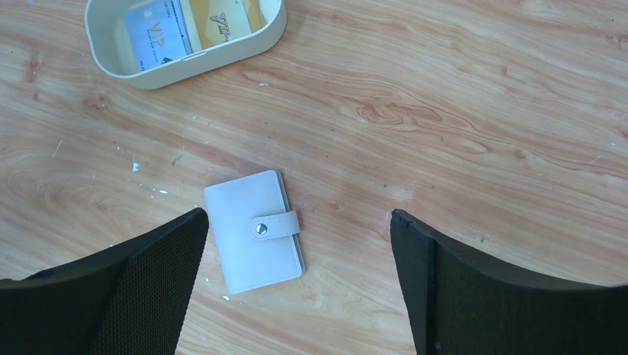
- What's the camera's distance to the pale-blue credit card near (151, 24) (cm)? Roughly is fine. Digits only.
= 33
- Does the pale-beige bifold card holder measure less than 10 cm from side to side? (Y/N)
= Y
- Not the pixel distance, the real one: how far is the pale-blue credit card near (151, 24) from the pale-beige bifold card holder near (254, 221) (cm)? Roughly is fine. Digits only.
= 24
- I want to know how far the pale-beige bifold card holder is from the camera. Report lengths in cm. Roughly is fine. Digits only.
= 30
